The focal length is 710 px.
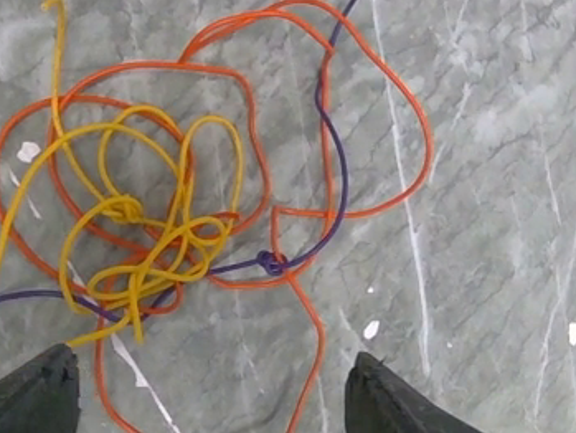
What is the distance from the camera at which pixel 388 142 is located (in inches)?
11.31

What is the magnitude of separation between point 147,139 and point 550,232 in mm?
187

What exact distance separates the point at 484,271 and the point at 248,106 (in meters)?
0.123

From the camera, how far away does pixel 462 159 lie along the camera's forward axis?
30.2 cm

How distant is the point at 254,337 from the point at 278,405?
1.07 inches

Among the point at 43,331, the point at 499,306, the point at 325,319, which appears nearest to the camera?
the point at 43,331

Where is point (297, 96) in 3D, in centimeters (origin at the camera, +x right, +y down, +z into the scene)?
(0.3, -4.4, 27.1)

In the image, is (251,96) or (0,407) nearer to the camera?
(0,407)

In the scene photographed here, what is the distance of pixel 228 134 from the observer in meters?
0.258

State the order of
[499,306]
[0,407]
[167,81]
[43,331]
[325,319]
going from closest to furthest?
[0,407] → [43,331] → [167,81] → [325,319] → [499,306]

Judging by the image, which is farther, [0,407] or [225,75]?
[225,75]

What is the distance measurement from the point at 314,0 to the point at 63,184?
4.62 inches

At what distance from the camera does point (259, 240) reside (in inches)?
10.26

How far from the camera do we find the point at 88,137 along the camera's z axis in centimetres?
23.6

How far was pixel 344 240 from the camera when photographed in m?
0.276

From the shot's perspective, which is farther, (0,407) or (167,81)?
(167,81)

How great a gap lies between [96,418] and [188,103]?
0.371 ft

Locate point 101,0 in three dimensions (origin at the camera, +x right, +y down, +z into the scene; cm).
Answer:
(-6.3, -7.2, 24.1)

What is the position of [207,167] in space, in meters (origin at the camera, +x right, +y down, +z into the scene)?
(-0.029, -0.017, 0.254)

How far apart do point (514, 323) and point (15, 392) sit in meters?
0.246

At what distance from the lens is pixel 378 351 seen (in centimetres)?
28.0

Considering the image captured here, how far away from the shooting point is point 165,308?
0.238 m

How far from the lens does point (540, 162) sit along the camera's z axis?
1.051ft
